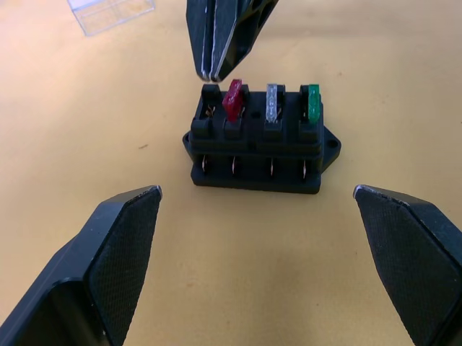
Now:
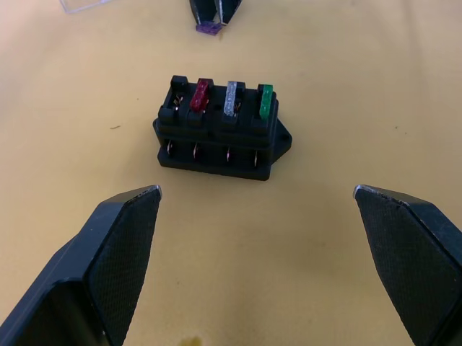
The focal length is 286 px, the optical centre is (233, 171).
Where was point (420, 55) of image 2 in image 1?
out of view
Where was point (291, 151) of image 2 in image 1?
[342, 160]
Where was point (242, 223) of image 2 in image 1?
[295, 245]
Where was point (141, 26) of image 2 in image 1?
[162, 41]
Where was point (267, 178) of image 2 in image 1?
[317, 191]
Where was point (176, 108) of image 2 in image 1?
[210, 119]
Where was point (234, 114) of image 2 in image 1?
[276, 121]
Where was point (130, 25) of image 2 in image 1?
[150, 41]
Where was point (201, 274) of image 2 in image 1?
[254, 310]
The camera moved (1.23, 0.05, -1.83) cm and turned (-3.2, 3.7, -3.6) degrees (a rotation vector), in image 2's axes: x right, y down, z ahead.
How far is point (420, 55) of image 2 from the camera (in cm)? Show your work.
In image 1: out of view, so can't triangulate
Estimated depth ≈ 20.0 cm
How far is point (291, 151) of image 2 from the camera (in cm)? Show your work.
In image 1: (342, 160)
Lens distortion: small
Corrected for the turn = (342, 160) rotated by (3.2, -3.7, 3.6) degrees = (323, 151)
Parallax in x = 323 − 291 = 32 px
Pixels from centre = 323 − 233 = 90 px
Depth = (focal length × move right − pixels from centre × move ahead) / parallax = (286 × 1.23 − 90 × (-1.83)) / 32 = (351.78 − (-164.7)) / 32 = 516.48 / 32 = 16.1 cm
